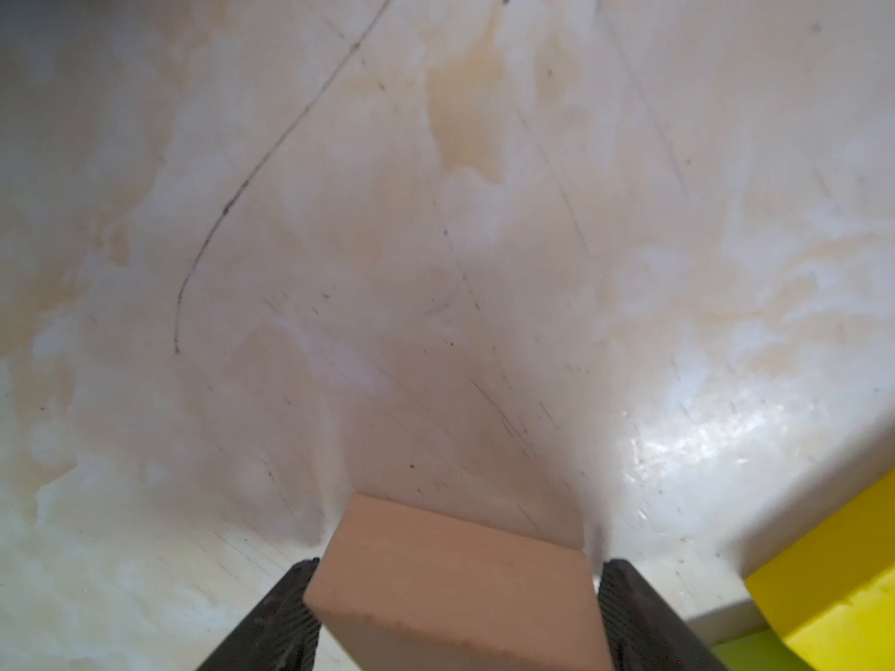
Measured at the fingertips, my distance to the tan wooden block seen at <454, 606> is 1.7 cm.
